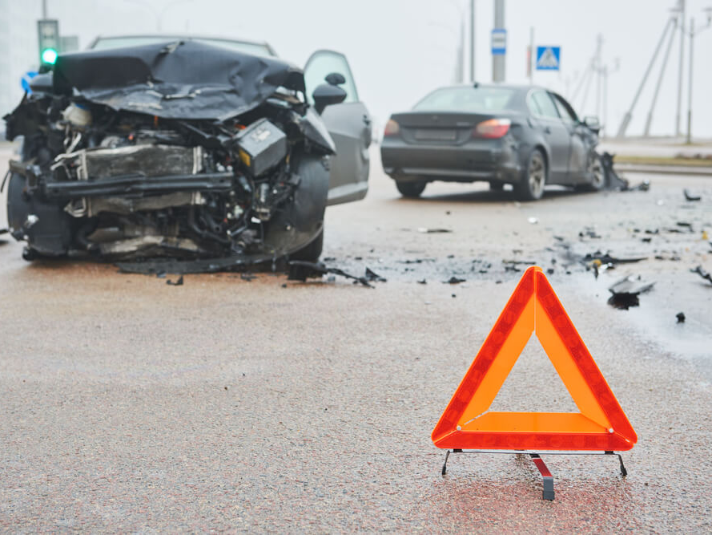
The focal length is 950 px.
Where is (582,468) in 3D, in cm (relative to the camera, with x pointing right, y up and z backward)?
(79, -70, -332)

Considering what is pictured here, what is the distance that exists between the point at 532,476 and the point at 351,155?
5.87 m

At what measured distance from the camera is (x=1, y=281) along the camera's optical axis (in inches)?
274

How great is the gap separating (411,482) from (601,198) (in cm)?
1262

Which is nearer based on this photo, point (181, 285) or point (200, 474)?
point (200, 474)

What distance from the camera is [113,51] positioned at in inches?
281

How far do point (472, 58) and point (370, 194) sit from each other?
65.3 feet

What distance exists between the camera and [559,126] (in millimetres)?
14791

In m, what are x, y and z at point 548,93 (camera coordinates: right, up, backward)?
(3.05, 2.75, -15.12)

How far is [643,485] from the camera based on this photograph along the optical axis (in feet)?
10.3

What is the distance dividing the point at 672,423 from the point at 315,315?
257cm

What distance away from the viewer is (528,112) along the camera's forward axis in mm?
13834

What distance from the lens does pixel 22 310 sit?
5.96 meters

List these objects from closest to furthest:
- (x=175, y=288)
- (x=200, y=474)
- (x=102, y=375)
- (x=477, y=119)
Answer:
1. (x=200, y=474)
2. (x=102, y=375)
3. (x=175, y=288)
4. (x=477, y=119)

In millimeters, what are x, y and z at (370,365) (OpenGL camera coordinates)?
(70, -476, -4641)

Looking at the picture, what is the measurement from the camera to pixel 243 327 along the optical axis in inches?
216

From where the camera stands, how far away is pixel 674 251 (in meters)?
8.71

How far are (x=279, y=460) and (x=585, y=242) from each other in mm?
6653

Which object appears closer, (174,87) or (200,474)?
(200,474)

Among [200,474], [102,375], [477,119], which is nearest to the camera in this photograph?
[200,474]

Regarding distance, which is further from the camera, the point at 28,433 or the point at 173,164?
the point at 173,164

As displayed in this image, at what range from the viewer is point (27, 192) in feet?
23.6

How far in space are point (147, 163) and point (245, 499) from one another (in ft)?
14.1
